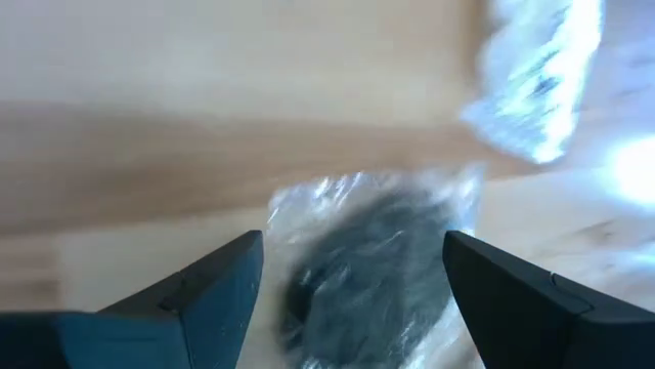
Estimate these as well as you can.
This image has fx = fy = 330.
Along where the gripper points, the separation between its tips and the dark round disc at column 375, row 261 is 2.8 cm.
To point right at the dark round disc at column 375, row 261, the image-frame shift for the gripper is down.
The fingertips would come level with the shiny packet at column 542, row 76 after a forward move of 6.9 cm.
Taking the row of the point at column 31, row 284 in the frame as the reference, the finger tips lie above it.
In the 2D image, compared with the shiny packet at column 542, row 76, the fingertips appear lower.
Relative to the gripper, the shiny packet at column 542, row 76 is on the right.
